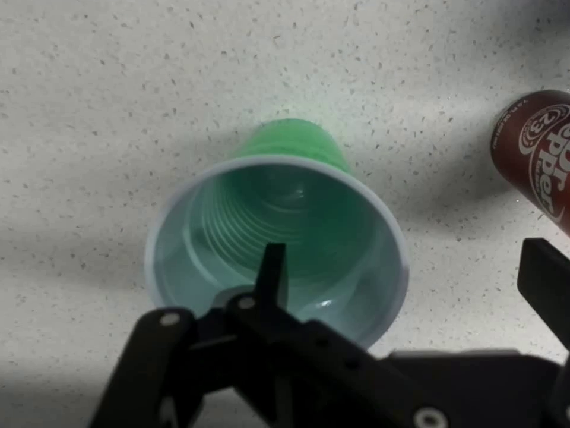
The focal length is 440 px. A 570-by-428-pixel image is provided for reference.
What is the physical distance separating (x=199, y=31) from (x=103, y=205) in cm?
12.6

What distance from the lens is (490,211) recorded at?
0.268 meters

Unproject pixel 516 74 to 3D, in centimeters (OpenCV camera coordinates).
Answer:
(12.9, -7.8, 23.3)

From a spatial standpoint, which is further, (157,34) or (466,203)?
(466,203)

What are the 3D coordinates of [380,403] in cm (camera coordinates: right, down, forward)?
(1.6, 3.1, 7.1)

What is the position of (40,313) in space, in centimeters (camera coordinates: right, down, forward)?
(-17.5, 7.2, 33.0)

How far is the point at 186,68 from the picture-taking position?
0.247m

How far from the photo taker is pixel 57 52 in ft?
0.819

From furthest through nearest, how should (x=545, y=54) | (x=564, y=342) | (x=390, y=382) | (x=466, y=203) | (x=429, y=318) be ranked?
(x=429, y=318) → (x=466, y=203) → (x=545, y=54) → (x=564, y=342) → (x=390, y=382)

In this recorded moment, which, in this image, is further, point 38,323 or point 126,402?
point 38,323

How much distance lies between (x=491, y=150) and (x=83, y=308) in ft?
0.968

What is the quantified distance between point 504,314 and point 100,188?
0.288 metres

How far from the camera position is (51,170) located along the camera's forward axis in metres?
0.280

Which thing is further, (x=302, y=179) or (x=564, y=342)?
(x=302, y=179)

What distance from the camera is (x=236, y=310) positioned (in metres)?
0.114

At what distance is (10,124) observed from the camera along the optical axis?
0.270m

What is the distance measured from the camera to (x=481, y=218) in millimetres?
271

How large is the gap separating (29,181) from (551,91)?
0.313m

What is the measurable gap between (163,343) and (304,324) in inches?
1.28

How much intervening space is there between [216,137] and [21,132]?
0.377 feet

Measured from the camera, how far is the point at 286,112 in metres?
0.253

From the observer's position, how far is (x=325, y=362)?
0.280ft

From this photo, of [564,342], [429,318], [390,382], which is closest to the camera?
[390,382]
